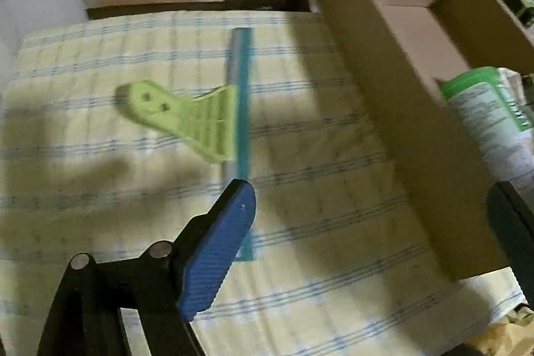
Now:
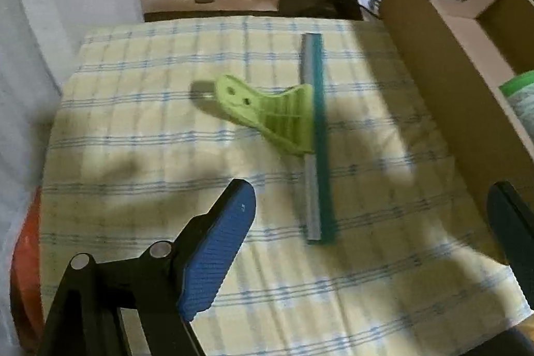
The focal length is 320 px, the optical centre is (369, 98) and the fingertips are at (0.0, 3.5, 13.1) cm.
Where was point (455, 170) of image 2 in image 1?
[394, 177]
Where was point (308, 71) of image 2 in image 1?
[235, 70]
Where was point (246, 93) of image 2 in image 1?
[165, 98]
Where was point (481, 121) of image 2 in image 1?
[419, 125]
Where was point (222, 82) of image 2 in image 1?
[137, 88]
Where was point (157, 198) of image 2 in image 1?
[84, 212]
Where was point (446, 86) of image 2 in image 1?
[383, 84]
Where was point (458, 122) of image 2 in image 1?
[396, 125]
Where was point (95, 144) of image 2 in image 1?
[28, 155]
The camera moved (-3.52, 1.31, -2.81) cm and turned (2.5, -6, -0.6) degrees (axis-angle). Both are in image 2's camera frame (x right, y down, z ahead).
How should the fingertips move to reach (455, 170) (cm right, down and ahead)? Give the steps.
Match in image 1: (394, 177)
Lens distortion: too large to triangulate
Depth by eye ~ 31.9 cm
Right of the camera ~ 9.0 cm
Down from the camera ~ 7.5 cm
From the fingertips = (right, down, depth) - fingertips = (9.0, 7.5, 31.9) - (0.0, 3.5, 13.1) = (9.0, 4.0, 18.8) cm
Would the fingertips close on that exact spot? no
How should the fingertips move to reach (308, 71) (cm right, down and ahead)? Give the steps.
Match in image 1: (235, 70)
Lens distortion: too large to triangulate
Depth by eye ~ 33.2 cm
Right of the camera = (x - centre x) * depth / focal length = (308 - 369) * 33.2 / 320 = -6.3 cm
Down from the camera = (y - centre y) * depth / focal length = (71 - 98) * 33.2 / 320 = -2.8 cm
From the fingertips = (right, down, depth) - fingertips = (-6.3, -2.8, 33.2) - (0.0, 3.5, 13.1) = (-6.3, -6.3, 20.1) cm
Would the fingertips close on that exact spot? no
